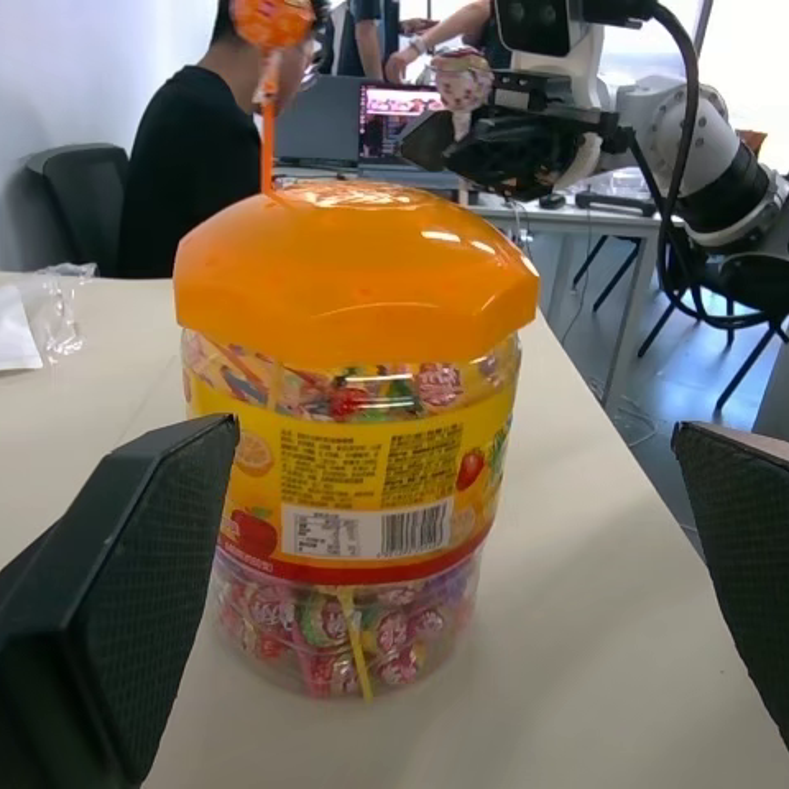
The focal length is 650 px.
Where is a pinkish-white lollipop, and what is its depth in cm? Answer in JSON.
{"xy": [472, 83], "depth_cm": 32.3}
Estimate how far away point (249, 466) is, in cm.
20.7
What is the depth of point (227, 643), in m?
0.295
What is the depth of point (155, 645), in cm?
6.9
